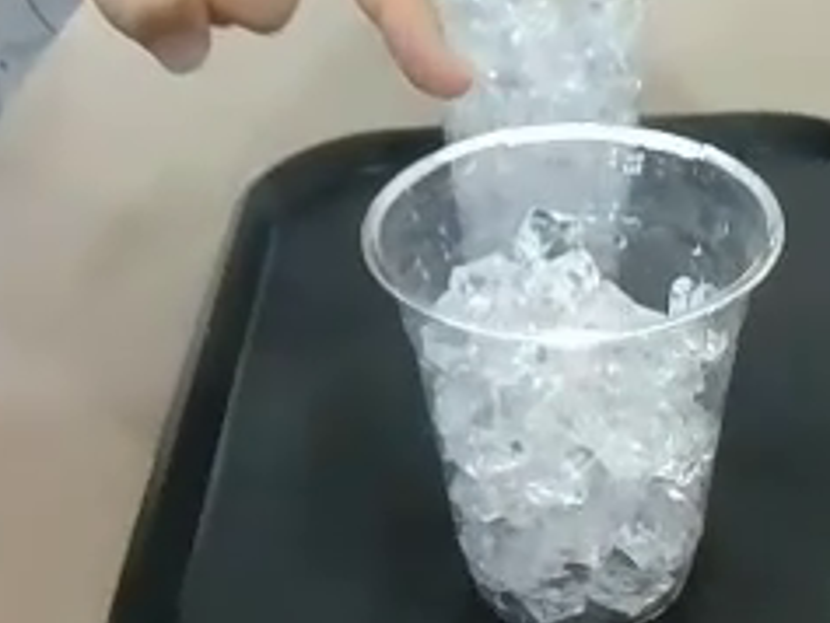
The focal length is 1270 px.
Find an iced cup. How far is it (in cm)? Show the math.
Position in the image: (565, 295)
Edges: (536, 127), (686, 575)
Size in pixels = √((686 - 536)² + (575 - 127)²) = 472 px
Physical size ≈ 11.6 cm
Depth = focal length · physical size / size in pixels = 1270 · 11.6 / 472 = 31.2 cm
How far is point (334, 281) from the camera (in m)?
0.462
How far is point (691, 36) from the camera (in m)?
0.629
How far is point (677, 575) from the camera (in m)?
0.307
